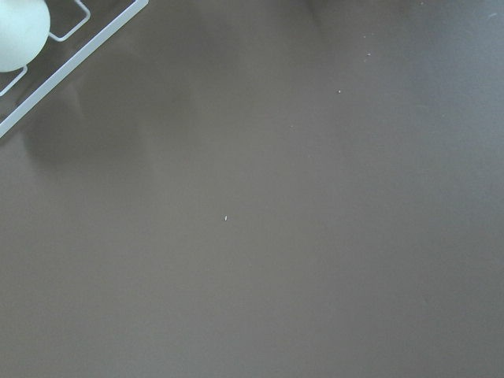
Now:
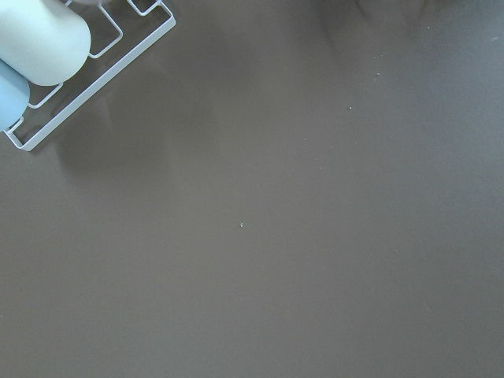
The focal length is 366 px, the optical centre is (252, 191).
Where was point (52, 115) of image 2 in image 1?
[17, 103]
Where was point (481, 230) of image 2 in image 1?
[477, 220]
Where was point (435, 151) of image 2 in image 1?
[428, 137]
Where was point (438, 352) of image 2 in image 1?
[431, 348]
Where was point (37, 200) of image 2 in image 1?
[5, 196]
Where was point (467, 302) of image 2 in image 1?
[461, 296]
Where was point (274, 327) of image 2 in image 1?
[260, 325]
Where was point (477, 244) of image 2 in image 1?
[472, 235]
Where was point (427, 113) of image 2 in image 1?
[420, 96]
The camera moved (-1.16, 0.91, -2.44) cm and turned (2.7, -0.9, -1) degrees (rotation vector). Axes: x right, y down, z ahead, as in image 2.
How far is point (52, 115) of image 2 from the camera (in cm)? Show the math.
Same point in image 1: (17, 103)
Lens distortion: small
Without the rotation = (17, 103) rotated by (-2.7, 0.9, 1) degrees = (29, 118)
Shift in x = 29 − 52 = -23 px
Pixels from centre = 29 − 252 = -223 px
Depth = (focal length × move right − pixels from centre × move ahead) ÷ shift = (366 × (-1.16) − (-223) × (-2.44)) ÷ (-23) = (-424.56 − 544.12) ÷ (-23) = -968.68 ÷ (-23) = 42.1 cm
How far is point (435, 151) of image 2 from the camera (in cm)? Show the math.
Same point in image 1: (428, 137)
Lens distortion: small
Without the rotation = (428, 137) rotated by (-2.7, 0.9, 1) degrees = (435, 157)
Shift in y = 157 − 151 = 6 px, too small to triangulate
Depth ≈ 38.1 cm
